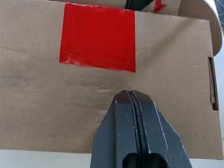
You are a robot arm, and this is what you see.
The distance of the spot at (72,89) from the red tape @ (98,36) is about 4 cm.
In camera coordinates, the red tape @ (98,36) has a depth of 12 cm.
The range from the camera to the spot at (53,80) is 10 cm.
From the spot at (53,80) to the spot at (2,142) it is 4 cm.
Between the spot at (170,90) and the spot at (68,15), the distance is 8 cm.
